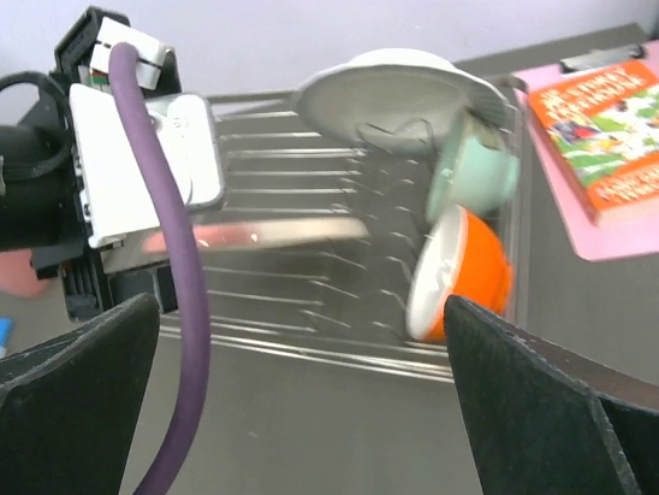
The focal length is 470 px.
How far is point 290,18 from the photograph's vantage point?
64.1cm

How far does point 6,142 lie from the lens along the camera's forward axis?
0.187m

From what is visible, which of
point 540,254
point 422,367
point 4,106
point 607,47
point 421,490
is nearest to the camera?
point 421,490

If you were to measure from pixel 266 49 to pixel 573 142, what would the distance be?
1.407ft

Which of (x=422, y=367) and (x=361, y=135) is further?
(x=361, y=135)

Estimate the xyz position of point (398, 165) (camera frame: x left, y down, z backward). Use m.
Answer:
(-0.087, -0.104, -0.598)

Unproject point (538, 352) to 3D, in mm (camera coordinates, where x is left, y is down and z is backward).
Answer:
(-43, 22, -99)

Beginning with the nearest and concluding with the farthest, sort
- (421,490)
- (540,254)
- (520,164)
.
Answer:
(421,490) → (540,254) → (520,164)

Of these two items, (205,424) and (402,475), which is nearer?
(402,475)

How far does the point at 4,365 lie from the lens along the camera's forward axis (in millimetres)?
88

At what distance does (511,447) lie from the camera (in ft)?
0.339

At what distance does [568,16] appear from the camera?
25.33 inches

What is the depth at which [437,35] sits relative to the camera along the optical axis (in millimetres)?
664

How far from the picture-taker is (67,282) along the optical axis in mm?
255

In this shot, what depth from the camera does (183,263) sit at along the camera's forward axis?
5.16 inches

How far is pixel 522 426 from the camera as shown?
0.098 m

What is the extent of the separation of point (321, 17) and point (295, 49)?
0.204 ft

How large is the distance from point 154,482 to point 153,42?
0.438ft

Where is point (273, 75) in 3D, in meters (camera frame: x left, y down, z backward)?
(0.086, -0.262, -0.712)

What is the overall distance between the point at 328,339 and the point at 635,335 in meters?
0.275

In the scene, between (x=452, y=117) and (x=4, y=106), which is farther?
(x=4, y=106)

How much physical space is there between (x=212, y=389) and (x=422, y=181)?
337mm

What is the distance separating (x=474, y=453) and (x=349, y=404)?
1.074 feet
